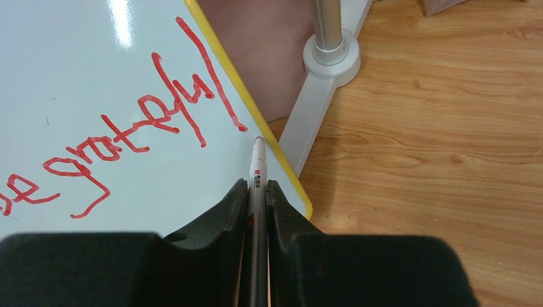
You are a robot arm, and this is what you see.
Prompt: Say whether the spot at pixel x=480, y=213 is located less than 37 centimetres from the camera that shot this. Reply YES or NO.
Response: YES

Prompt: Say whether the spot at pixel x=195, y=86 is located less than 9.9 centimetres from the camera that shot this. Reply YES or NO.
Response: NO

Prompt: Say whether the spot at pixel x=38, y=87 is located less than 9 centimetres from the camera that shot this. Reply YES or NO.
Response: NO

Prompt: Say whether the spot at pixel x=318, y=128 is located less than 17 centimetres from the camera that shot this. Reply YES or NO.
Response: NO

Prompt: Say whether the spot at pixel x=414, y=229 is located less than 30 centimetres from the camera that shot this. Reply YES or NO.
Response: YES

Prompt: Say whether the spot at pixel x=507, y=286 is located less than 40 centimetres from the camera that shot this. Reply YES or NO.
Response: YES

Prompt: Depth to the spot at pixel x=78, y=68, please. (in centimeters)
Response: 14.8 centimetres

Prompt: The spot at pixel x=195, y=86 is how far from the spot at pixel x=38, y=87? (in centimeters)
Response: 8.4 centimetres

